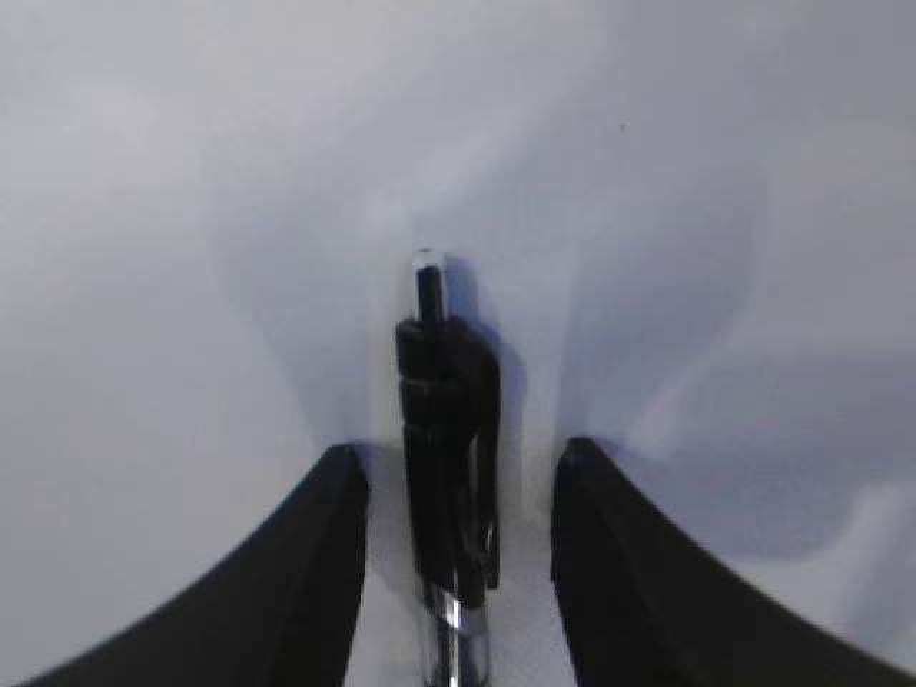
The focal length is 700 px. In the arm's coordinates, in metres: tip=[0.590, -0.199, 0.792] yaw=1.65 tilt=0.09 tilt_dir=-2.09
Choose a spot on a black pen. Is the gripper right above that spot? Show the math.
Black pen: at (450, 371)
Where the gripper would land: (454, 463)
Error right in the image ~ 0.000 m
Error up in the image ~ 0.021 m
Image right, in the arm's axes = (cos(yaw), sin(yaw)) = (cos(1.65), sin(1.65)) = (-0.079, 0.997)
Image up, in the arm's axes = (-sin(yaw), cos(yaw)) = (-0.997, -0.079)
Move = error right * image right + error up * image up = 0.000 * (-0.079, 0.997) + 0.021 * (-0.997, -0.079) = (-0.021, -0.002) m
Goal = tip + move = (0.590, -0.199) + (-0.021, -0.002) = (0.569, -0.201) m
Length of the move = sqrt((-0.021)**2 + (-0.002)**2) = 0.021 m
Lined up (within 0.02 m)? 0.021 >= 0.02, so no
